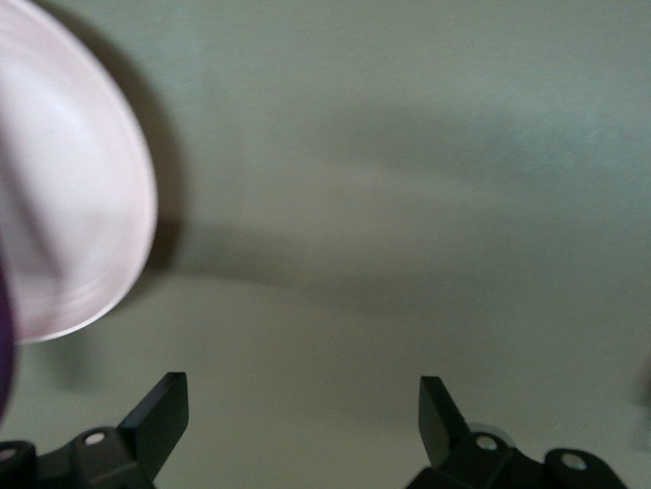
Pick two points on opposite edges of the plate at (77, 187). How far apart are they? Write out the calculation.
Physical size ≈ 16.1 cm
Opposite edges: (78, 41), (78, 329)
Size in the image = 329 - 41 = 288 px
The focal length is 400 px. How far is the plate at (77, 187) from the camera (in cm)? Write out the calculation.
Distance from the camera = focal length * physical size / size in the image = 400 * 16.1 / 288 = 22.4 cm
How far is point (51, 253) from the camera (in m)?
0.241
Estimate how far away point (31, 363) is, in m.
0.276
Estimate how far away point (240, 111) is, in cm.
22.4
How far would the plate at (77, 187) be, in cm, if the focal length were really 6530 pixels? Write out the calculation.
Distance from the camera = focal length * physical size / size in the image = 6530 * 16.1 / 288 = 365.0 cm
